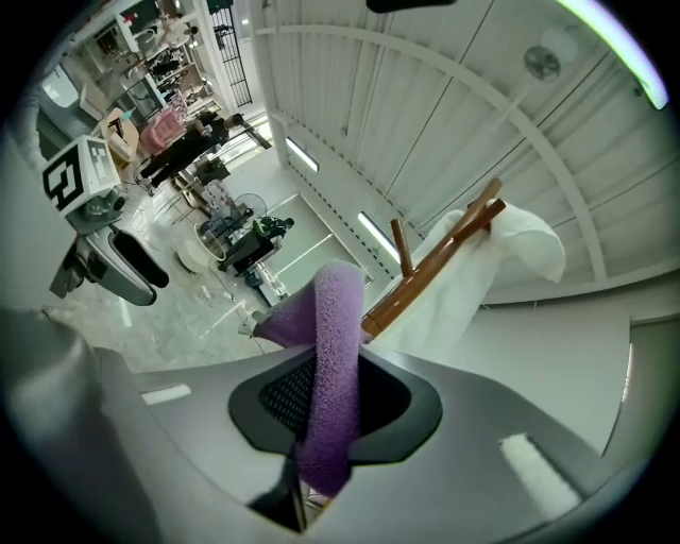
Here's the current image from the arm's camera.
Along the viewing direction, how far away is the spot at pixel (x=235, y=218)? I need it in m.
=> 3.26 m
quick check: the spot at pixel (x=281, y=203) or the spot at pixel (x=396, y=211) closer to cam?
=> the spot at pixel (x=396, y=211)
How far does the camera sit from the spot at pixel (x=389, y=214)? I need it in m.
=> 2.28 m
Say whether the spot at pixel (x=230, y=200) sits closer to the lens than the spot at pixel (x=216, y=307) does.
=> no
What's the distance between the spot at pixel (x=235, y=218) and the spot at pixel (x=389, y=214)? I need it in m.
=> 3.34 m
